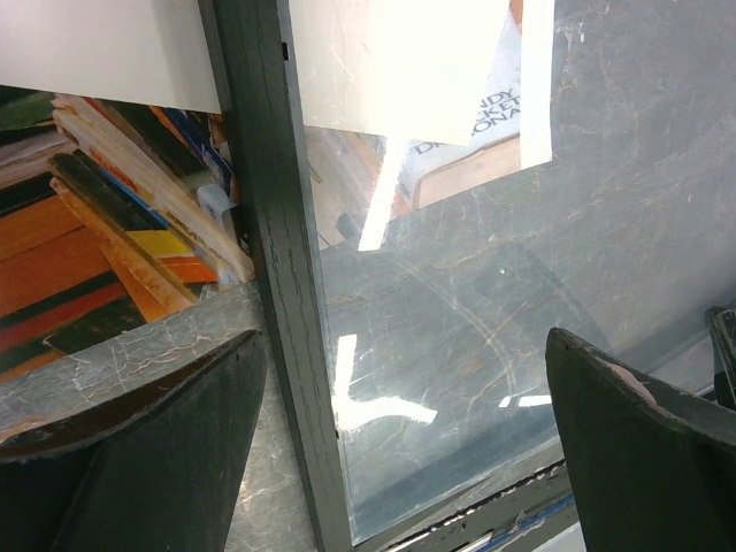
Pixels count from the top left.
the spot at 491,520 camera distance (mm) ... 373
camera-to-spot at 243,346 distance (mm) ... 130
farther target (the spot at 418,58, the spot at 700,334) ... spot at 700,334
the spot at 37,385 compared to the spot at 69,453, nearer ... spot at 69,453
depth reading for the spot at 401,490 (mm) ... 287
